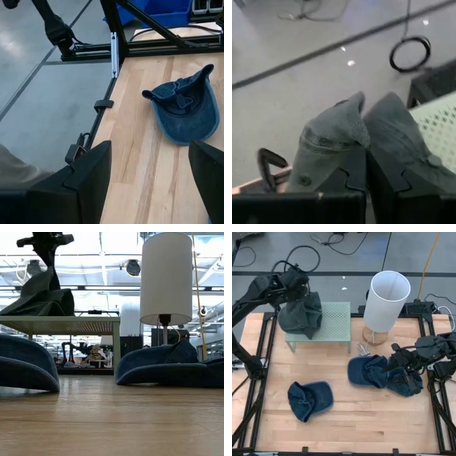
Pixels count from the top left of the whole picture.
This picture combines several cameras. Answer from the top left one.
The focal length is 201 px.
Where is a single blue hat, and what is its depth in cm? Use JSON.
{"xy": [185, 102], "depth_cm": 53.4}
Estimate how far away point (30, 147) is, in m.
1.795
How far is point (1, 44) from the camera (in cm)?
338.9
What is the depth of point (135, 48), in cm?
77.7
